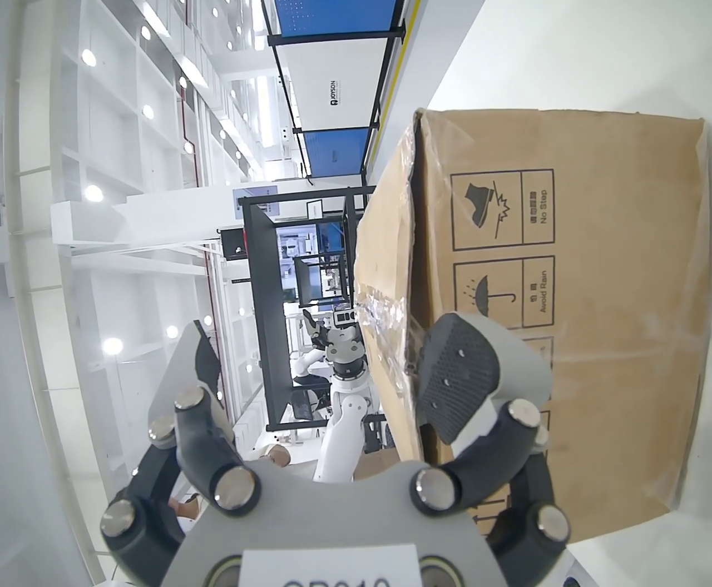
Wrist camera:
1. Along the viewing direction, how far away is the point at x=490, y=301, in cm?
14cm.
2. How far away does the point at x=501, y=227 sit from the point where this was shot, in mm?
136mm.
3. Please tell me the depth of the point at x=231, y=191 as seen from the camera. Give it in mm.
3328mm.
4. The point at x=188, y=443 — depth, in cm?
7cm.
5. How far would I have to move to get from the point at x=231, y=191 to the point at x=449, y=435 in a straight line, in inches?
151in.
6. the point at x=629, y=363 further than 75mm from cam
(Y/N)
Y.
